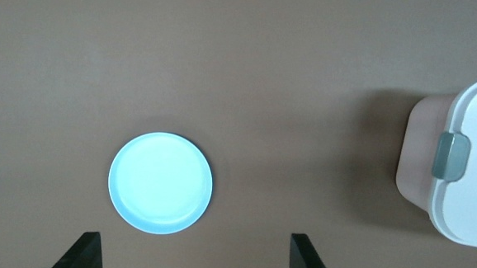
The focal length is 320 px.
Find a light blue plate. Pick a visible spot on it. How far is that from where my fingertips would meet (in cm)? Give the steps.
Where the fingertips would meet: at (195, 251), depth ≈ 16.4 cm
Light blue plate: at (160, 178), depth ≈ 58.9 cm
Forward = object depth - fingertip depth = 58.9 - 16.4 = 42.5 cm
Right of the fingertips ≈ -9.1 cm
Down from the fingertips ≈ 2.6 cm
Straight-line distance = √(forward² + right² + down²) = √(42.5² + (-9.1)² + 2.6²) = 43.5 cm
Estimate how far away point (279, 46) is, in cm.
56.8
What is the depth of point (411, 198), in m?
0.54
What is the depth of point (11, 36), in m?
0.56
